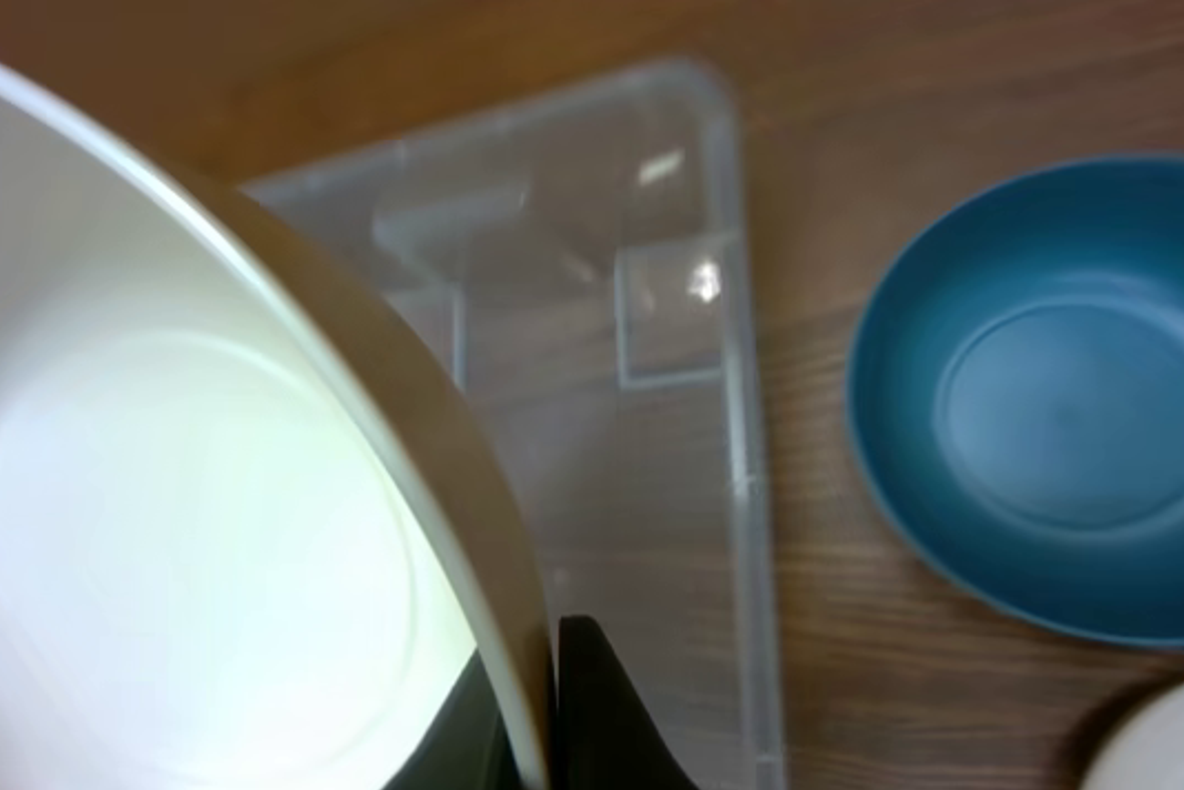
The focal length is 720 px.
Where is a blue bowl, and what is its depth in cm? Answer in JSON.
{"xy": [1054, 356], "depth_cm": 30.3}
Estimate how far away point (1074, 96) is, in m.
0.319
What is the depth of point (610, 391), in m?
0.393
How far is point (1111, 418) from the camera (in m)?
0.291
